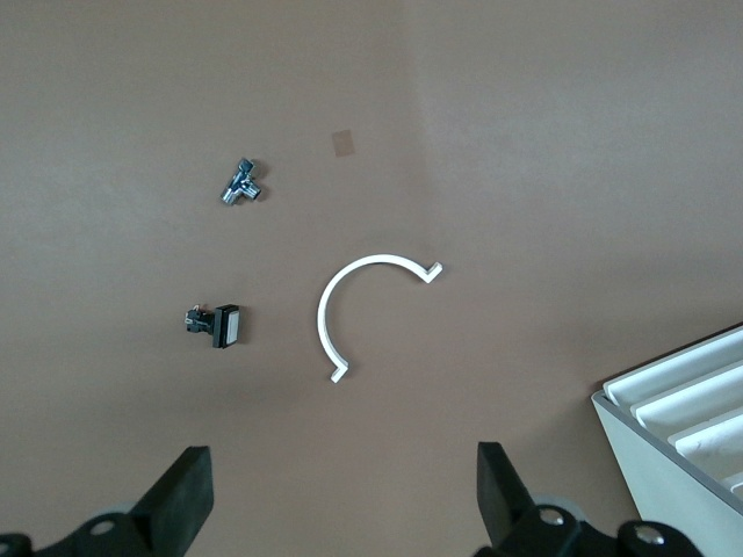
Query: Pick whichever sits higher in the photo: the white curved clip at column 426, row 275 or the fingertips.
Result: the white curved clip at column 426, row 275
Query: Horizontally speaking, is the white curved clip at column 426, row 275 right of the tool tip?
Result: yes
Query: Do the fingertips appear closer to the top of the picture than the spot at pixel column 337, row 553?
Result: yes
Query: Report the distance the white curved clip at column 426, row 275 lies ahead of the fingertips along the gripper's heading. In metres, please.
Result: 0.394 metres
